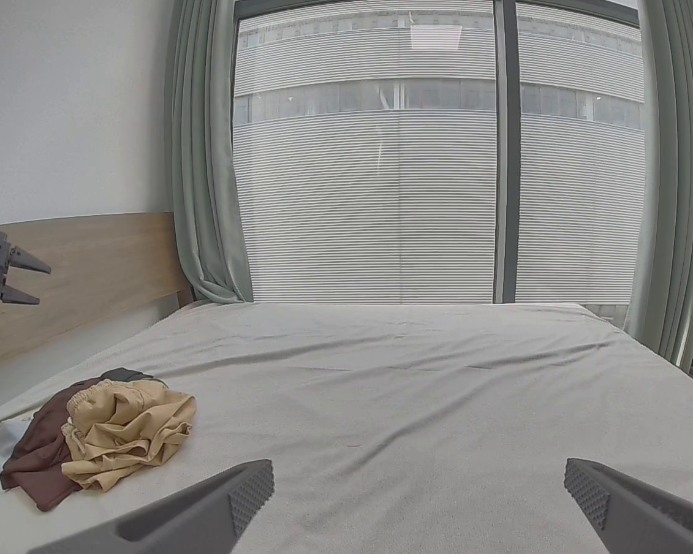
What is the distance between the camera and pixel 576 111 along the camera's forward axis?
1.168 m

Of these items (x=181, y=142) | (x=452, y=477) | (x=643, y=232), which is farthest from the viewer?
(x=181, y=142)

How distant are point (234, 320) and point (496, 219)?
51.02 inches

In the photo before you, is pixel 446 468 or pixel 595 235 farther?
pixel 595 235

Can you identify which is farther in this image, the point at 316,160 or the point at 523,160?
the point at 316,160

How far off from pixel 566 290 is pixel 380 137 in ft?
3.913

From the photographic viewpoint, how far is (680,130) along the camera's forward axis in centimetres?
91.7

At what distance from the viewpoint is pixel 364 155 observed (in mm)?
1543

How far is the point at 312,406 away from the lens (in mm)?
662

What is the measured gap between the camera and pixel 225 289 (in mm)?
1628

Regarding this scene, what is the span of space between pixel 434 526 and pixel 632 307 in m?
1.560

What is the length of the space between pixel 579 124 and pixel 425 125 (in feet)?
2.472

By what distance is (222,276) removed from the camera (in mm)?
1623

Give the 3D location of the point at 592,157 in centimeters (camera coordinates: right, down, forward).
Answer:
(113.0, -60.7, 117.7)

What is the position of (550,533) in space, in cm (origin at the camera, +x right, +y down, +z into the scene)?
(23.9, 32.2, 26.5)

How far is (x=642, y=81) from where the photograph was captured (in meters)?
1.032

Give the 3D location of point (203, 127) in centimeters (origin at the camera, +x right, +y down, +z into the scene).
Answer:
(-72.1, -72.6, 147.6)

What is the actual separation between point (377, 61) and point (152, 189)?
49.82 inches

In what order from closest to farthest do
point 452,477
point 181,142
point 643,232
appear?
point 452,477, point 643,232, point 181,142

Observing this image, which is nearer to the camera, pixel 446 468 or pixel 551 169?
pixel 446 468

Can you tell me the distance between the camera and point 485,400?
0.605m

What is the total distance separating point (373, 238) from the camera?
159.2cm

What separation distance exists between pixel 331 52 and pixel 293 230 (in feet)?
3.114
